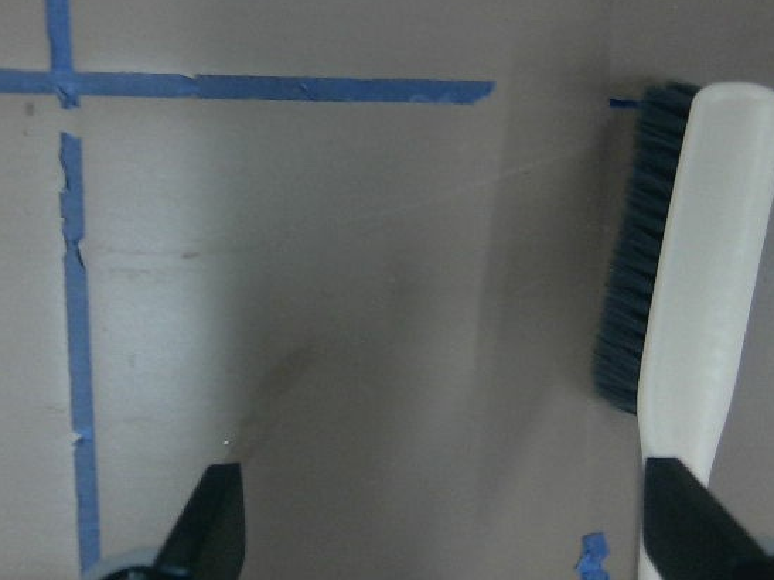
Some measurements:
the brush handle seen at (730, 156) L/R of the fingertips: Right.
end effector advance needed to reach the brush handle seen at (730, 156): 8 cm.
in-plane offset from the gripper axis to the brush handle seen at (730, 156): 11 cm to the right / 8 cm up.
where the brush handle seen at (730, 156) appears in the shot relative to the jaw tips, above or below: Above.
